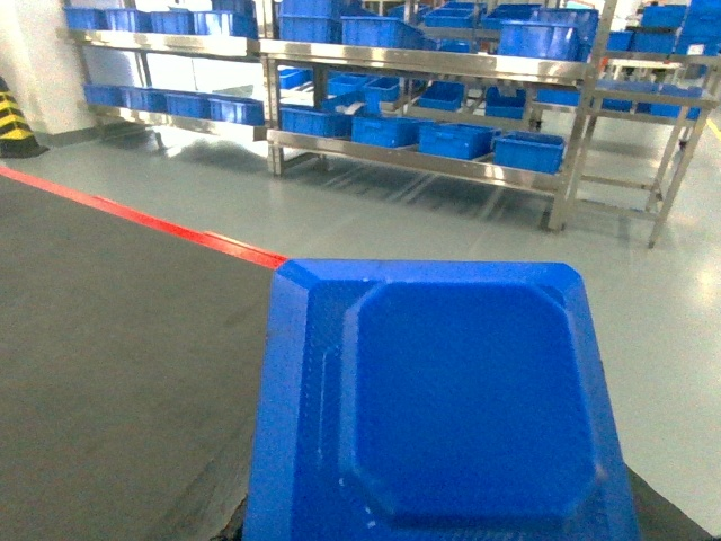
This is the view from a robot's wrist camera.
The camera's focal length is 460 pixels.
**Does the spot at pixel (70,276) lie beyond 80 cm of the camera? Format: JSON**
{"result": false}

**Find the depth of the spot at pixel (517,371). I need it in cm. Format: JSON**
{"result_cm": 6.3}

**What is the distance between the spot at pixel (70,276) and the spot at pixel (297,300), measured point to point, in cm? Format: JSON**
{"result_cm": 58.6}

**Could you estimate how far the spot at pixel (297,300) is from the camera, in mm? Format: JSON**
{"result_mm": 66}

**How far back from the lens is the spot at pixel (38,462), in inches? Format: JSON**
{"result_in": 12.4}

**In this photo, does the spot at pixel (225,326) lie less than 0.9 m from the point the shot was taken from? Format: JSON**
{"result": true}

